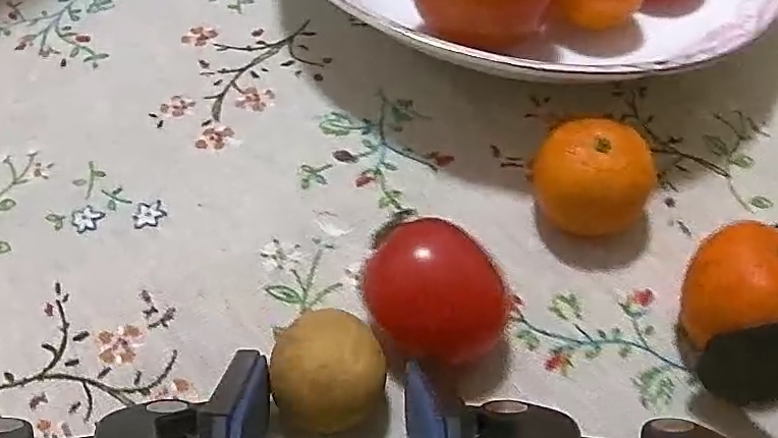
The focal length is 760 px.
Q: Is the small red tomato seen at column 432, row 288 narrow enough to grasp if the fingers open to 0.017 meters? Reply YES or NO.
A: NO
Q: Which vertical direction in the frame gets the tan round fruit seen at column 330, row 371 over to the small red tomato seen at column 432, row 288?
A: Up
